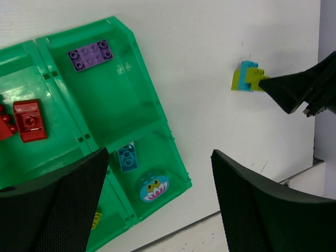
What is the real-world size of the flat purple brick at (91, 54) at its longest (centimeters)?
It's 6.2 cm long.
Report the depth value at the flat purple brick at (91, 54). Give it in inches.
I'd say 12.5 in.
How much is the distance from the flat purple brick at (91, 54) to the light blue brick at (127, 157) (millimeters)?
Looks like 183 mm.
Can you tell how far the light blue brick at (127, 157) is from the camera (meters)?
It's 0.370 m away.
